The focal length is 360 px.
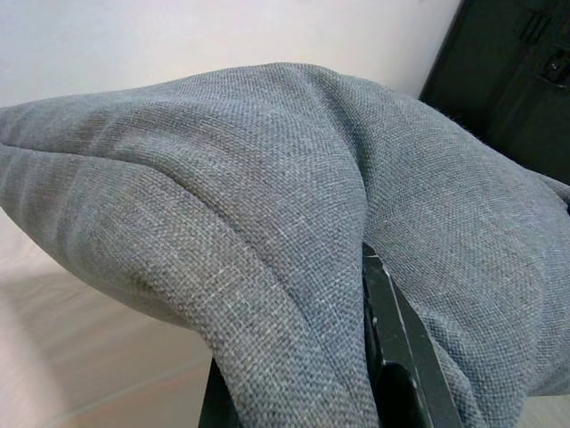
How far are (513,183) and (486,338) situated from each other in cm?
7.2

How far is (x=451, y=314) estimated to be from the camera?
0.087 metres

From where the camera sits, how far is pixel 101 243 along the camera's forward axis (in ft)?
0.244

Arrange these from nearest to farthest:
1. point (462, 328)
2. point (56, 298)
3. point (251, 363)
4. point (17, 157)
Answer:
point (251, 363), point (462, 328), point (17, 157), point (56, 298)

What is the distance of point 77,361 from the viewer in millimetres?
394

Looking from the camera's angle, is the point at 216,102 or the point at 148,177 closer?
the point at 148,177

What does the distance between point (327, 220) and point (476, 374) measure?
4.8cm

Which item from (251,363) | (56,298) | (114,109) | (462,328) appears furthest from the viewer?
(56,298)

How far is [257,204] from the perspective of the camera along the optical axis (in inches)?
2.72

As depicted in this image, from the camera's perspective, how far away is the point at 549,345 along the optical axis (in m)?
0.095

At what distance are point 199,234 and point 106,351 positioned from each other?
417mm

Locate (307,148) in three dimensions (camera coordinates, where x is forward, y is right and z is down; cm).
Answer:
(8.4, 0.5, -1.5)

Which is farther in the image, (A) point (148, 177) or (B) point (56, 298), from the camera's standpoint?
(B) point (56, 298)

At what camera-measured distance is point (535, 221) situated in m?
0.120

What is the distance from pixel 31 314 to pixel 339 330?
1.606 feet

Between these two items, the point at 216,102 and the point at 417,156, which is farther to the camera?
the point at 417,156

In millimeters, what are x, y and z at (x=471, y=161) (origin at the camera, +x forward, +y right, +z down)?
(128, 66, -18)

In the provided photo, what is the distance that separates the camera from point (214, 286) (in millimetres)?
61

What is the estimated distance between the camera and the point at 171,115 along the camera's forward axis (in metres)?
0.093

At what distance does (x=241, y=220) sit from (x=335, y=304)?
0.074 ft

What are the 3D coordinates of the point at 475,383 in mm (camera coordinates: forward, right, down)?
(78, 41, 37)

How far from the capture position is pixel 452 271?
3.78 inches

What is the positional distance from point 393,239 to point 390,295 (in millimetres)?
33
